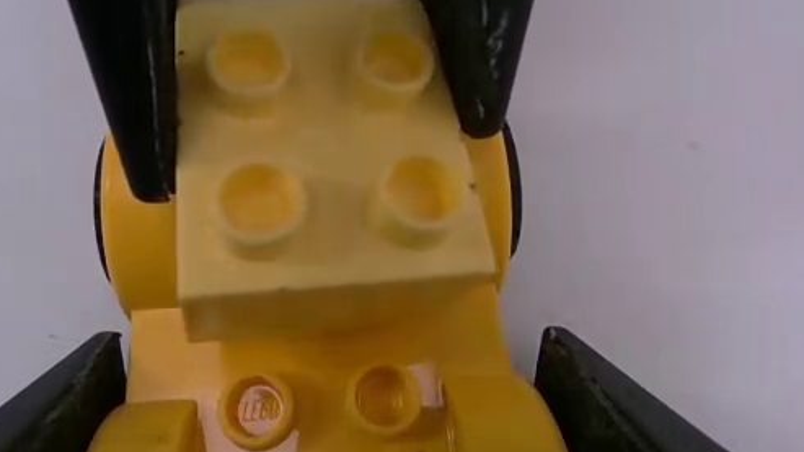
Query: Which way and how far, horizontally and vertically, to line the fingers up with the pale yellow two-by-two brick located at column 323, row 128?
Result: left: 1 mm, then up: 41 mm
